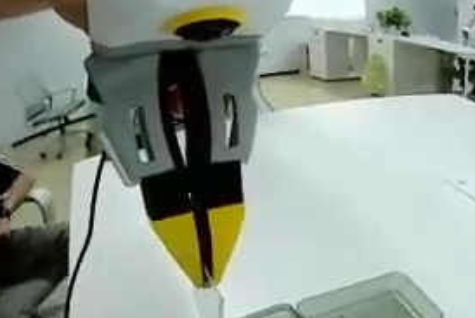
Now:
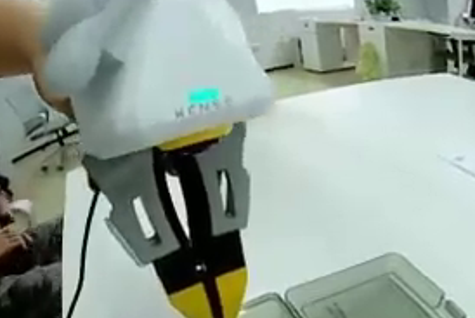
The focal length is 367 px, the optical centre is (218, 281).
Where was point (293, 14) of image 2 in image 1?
[305, 21]
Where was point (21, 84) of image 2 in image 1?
[29, 68]
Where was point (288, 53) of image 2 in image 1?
[295, 59]
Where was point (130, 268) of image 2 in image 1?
[140, 267]
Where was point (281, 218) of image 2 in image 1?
[290, 228]
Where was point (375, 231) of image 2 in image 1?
[380, 249]
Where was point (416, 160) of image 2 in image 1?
[421, 181]
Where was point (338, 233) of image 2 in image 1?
[345, 248]
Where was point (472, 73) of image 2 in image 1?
out of view
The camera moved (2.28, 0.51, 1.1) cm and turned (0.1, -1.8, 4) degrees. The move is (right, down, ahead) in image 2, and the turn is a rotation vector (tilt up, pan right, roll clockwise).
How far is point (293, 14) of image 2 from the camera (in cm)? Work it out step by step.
Same point in image 1: (305, 21)
Lens distortion: too large to triangulate
Estimated depth ≈ 371.4 cm
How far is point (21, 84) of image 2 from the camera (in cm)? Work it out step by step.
Same point in image 1: (29, 68)
Lens distortion: too large to triangulate
Estimated depth ≈ 326.9 cm
